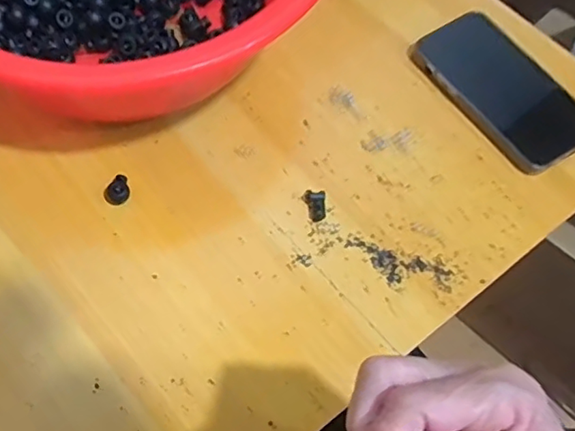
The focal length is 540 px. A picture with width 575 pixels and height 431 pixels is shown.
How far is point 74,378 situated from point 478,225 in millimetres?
319

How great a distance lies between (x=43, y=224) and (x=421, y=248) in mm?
286

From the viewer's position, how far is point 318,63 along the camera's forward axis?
20.22 inches

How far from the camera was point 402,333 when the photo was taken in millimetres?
398

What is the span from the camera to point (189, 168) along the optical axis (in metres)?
0.438

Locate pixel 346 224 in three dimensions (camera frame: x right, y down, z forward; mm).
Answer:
(41, 9, 434)

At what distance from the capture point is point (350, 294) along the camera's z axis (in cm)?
40.7

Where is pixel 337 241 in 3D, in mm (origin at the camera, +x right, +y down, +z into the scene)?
(35, 22, 426)

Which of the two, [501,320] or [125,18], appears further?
[501,320]

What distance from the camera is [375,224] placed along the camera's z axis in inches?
17.24

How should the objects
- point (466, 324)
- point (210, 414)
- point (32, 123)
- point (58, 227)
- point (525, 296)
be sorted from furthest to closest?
point (466, 324), point (525, 296), point (32, 123), point (58, 227), point (210, 414)

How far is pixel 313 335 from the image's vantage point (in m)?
0.387

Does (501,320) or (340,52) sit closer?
(340,52)

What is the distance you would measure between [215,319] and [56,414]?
0.428 feet

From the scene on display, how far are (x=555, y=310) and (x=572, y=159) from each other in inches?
13.49

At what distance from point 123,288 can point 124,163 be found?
10.6 centimetres

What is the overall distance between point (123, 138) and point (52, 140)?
0.059 meters

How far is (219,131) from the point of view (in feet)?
1.499

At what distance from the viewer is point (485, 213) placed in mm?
455

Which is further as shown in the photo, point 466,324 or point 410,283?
point 466,324

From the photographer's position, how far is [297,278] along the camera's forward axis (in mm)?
407

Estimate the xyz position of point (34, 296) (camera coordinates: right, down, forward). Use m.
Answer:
(-0.186, 0.058, 0.369)

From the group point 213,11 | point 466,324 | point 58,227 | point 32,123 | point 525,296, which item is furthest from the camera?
point 466,324
